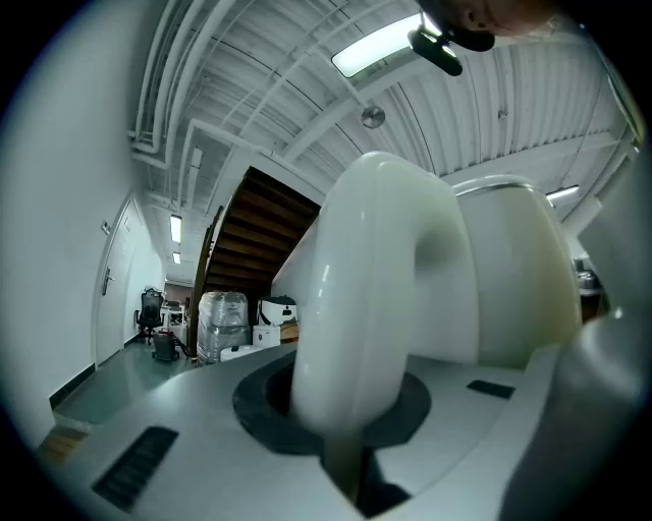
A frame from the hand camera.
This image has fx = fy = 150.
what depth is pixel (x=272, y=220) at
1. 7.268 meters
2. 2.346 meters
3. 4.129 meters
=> 2. 2.346 meters
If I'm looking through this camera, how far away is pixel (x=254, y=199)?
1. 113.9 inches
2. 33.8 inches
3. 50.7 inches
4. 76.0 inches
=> 4. 76.0 inches
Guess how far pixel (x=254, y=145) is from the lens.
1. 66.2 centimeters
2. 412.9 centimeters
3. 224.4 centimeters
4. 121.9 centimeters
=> 4. 121.9 centimeters
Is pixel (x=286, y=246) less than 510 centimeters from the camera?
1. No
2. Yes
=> 2. Yes
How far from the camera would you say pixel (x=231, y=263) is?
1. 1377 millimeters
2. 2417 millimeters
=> 2. 2417 millimeters
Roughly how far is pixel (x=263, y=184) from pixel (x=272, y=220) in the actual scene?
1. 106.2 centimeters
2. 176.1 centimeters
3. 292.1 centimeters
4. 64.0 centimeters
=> 4. 64.0 centimeters
